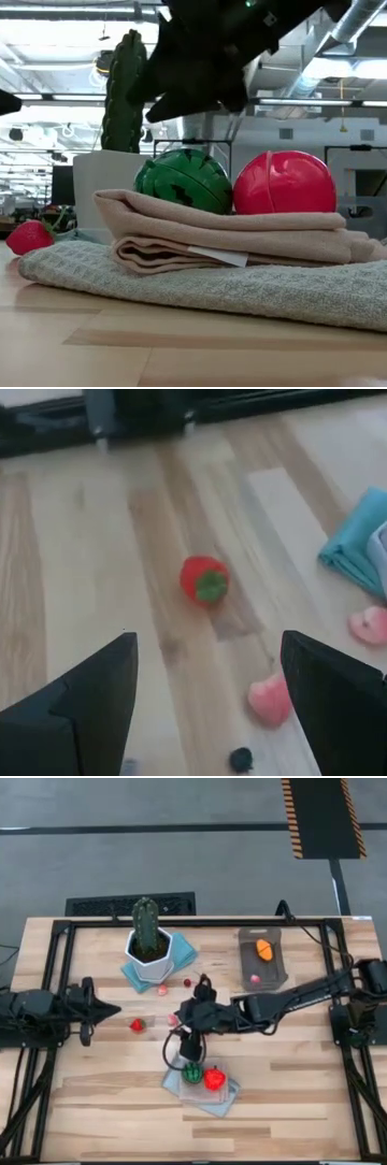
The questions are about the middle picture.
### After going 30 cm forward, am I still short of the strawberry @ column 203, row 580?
no

